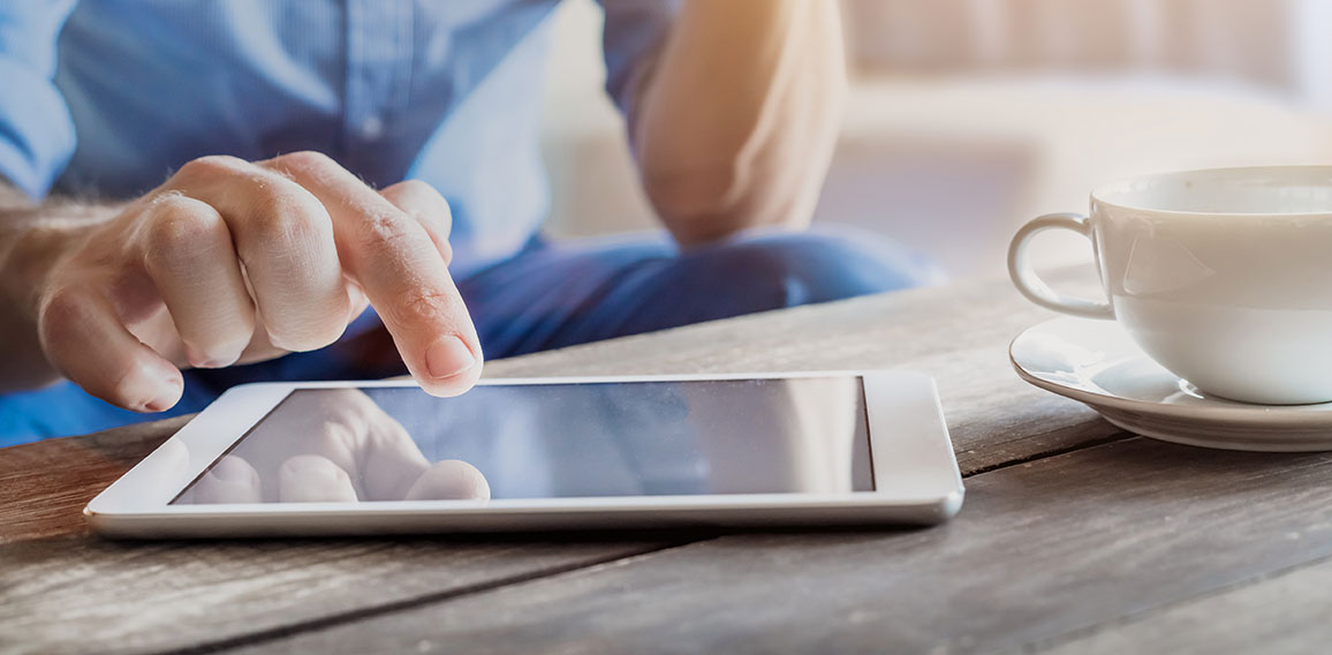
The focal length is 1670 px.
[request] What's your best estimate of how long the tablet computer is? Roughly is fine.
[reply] Roughly 0.19 metres
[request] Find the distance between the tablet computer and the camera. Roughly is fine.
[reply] Roughly 0.37 metres
